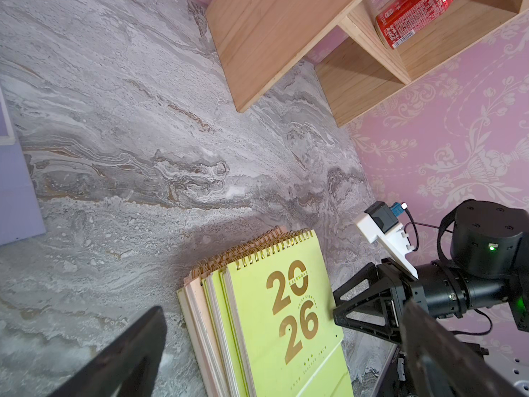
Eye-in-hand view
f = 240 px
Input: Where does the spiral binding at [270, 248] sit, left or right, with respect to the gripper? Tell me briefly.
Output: Left.
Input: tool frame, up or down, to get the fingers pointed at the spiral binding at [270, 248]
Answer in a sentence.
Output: It's down.
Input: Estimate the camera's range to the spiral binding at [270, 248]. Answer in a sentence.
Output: It's roughly 26.5 centimeters from the lens.
